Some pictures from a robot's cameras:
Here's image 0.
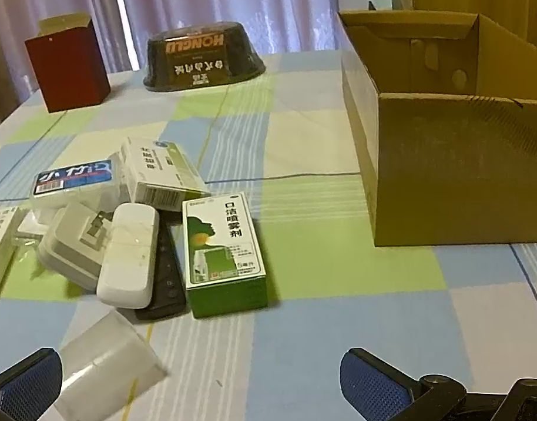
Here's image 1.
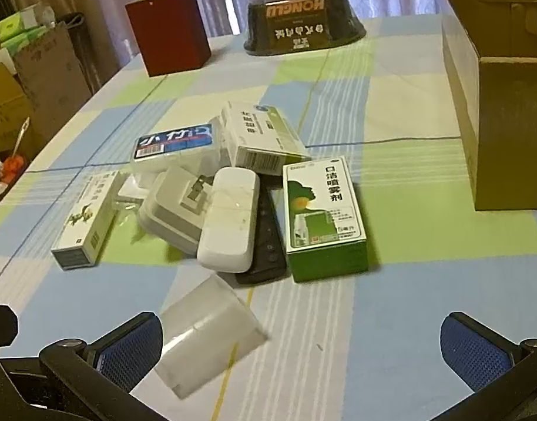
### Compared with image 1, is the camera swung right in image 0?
yes

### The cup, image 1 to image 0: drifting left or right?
left

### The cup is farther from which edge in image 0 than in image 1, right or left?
right

